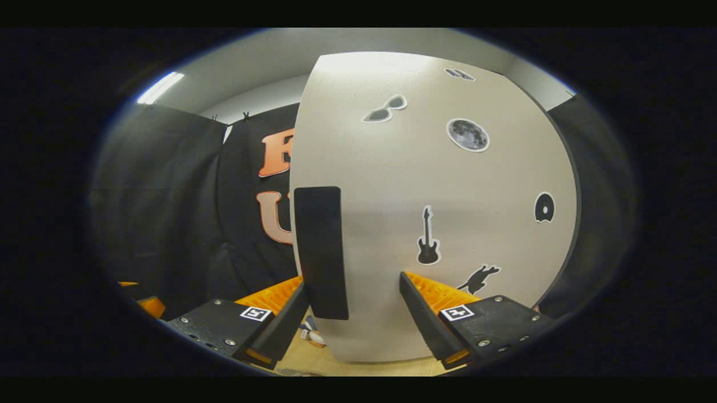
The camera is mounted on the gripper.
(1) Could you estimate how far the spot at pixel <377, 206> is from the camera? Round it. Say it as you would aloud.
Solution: six inches
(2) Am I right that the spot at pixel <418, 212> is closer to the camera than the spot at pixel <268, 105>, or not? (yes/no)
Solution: yes
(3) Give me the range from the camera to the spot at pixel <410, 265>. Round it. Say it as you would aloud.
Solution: six inches
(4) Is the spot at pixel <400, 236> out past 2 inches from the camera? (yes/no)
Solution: yes
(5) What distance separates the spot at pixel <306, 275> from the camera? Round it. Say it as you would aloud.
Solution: five inches
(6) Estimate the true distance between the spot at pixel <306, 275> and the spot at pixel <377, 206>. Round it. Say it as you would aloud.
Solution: three inches
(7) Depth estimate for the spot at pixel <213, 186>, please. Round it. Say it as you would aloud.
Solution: thirty-one inches
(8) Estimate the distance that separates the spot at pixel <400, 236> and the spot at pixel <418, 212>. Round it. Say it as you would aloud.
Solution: one inch
